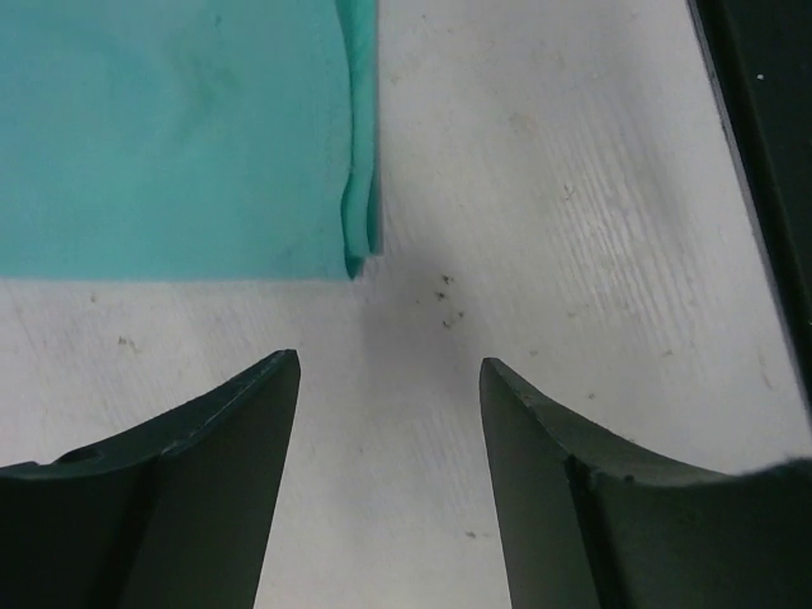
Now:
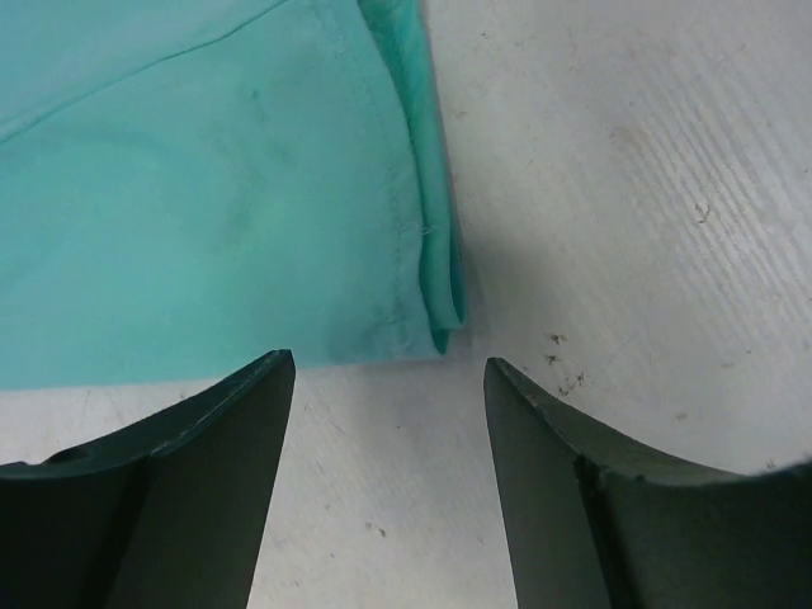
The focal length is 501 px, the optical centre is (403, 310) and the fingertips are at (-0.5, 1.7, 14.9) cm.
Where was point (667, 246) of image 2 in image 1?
[540, 215]
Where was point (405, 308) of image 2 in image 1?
[324, 235]
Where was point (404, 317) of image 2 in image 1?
[322, 242]
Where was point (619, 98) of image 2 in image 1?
[520, 91]
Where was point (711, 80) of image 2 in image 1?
[586, 91]
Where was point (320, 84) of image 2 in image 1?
[279, 25]
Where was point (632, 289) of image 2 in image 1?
[510, 246]
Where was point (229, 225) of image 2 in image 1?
[169, 135]
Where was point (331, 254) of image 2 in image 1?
[263, 178]
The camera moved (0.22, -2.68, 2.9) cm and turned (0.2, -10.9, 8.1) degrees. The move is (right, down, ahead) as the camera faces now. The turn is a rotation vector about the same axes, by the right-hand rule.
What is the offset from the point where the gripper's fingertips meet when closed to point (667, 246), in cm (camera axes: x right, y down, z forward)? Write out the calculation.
Same point in image 1: (540, 215)
Lens distortion: small
With the camera's turn undone = (540, 215) rotated by (-0.2, 10.9, -8.1) degrees = (633, 183)
Disparity in y = 183 - 246 = -63 px
Pixels from centre = 183 - 310 = -127 px
Depth = (focal length · move down - pixels from centre · move ahead) / disparity = (501 · (-2.68) - (-127) · 2.9) / (-63) = (-1342.68 - (-368.3)) / (-63) = -974.38 / (-63) = 15.5 cm
Right of the camera = (x - centre x) · depth / focal length = (667 - 403) · 15.5 / 501 = 8.2 cm
Down from the camera = (y - centre y) · depth / focal length = (246 - 310) · 15.5 / 501 = -2.0 cm
From the fingertips = (right, down, depth) - fingertips = (8.2, -2.0, 15.5) - (-0.5, 1.7, 14.9) = (8.7, -3.7, 0.6) cm
Between the fingers? no
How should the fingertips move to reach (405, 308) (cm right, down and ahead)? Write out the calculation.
Same point in image 1: (324, 235)
Lens distortion: small
With the camera's turn undone = (324, 235) rotated by (-0.2, 10.9, -8.1) degrees = (410, 243)
Disparity in y = 243 - 308 = -65 px
Pixels from centre = 243 - 310 = -67 px
Depth = (focal length · move down - pixels from centre · move ahead) / disparity = (501 · (-2.68) - (-67) · 2.9) / (-65) = (-1342.68 - (-194.3)) / (-65) = -1148.38 / (-65) = 17.7 cm
Right of the camera = (x - centre x) · depth / focal length = (405 - 403) · 17.7 / 501 = 0.1 cm
Down from the camera = (y - centre y) · depth / focal length = (308 - 310) · 17.7 / 501 = -0.1 cm
From the fingertips = (right, down, depth) - fingertips = (0.1, -0.1, 17.7) - (-0.5, 1.7, 14.9) = (0.6, -1.8, 2.8) cm
Between the fingers? no
